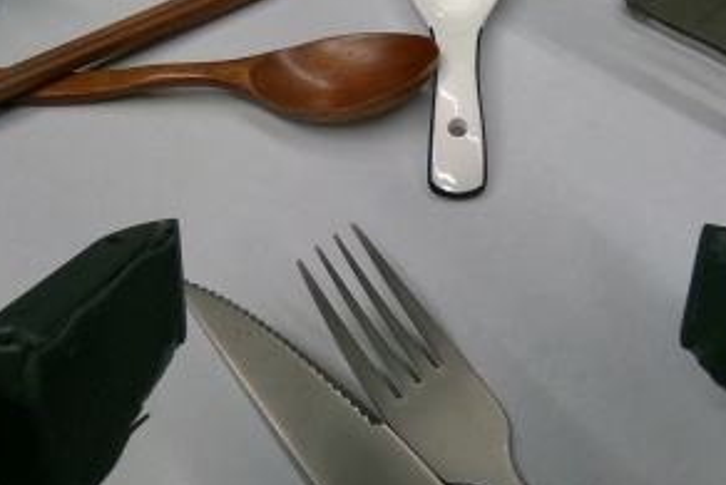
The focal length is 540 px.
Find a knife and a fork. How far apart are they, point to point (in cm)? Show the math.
Knife: at (354, 458), depth: about 11.7 cm
Fork: at (433, 401), depth: about 12.4 cm
Gap across the image: about 2.1 cm
Depth gap = 12.4 - 11.7 = 0.7 cm
Total distance = sqrt(gap across the image^2 + depth gap^2) = sqrt(2.1^2 + 0.7^2) = 2.2 cm
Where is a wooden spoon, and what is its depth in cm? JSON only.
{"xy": [339, 80], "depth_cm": 17.8}
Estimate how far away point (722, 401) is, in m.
0.120
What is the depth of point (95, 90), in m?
0.196
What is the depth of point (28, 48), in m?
0.230
